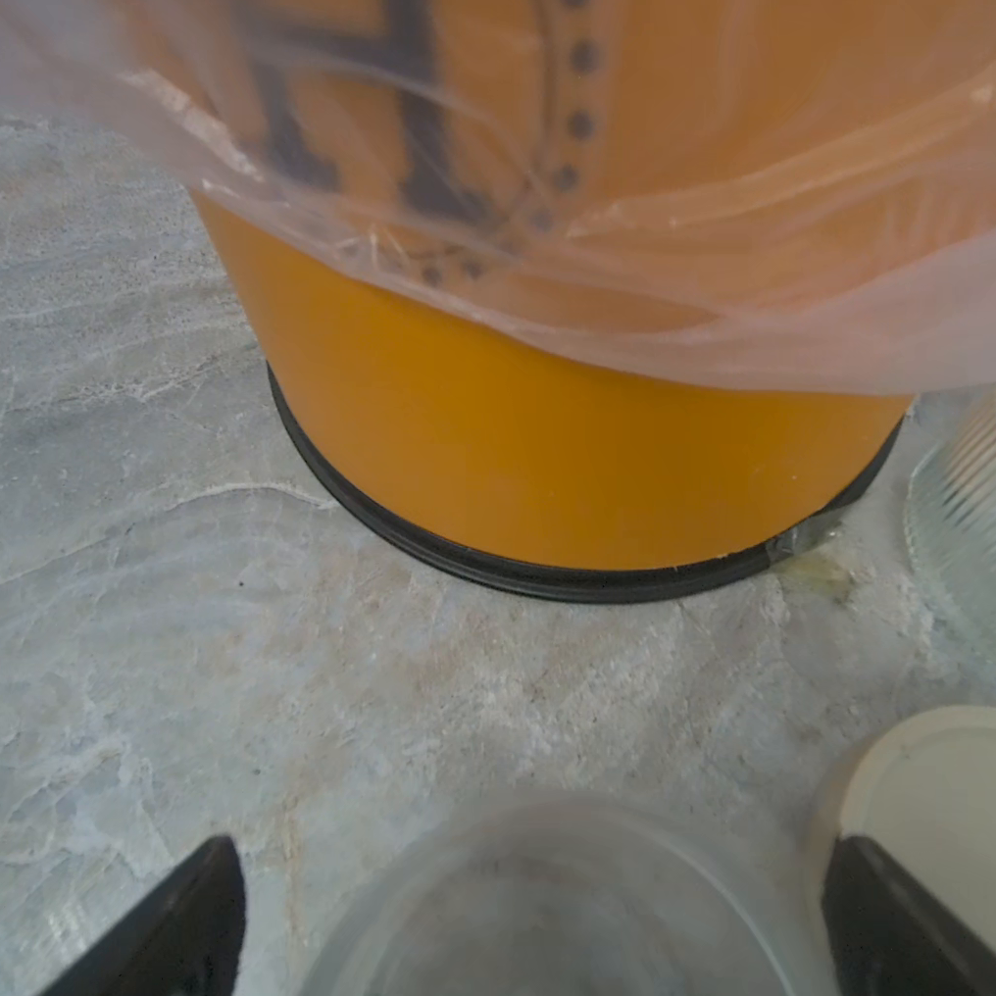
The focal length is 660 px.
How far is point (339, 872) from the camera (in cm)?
15.9
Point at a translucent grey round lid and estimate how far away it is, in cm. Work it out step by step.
Position in the image: (562, 946)
Edge pixels: (327, 941), (808, 941)
Size in the image = 808 - 327 = 481 px
Real size ≈ 11.1 cm
Distance = focal length * real size / size in the image = 660 * 11.1 / 481 = 15.2 cm
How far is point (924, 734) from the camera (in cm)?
16.1
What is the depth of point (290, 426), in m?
0.22
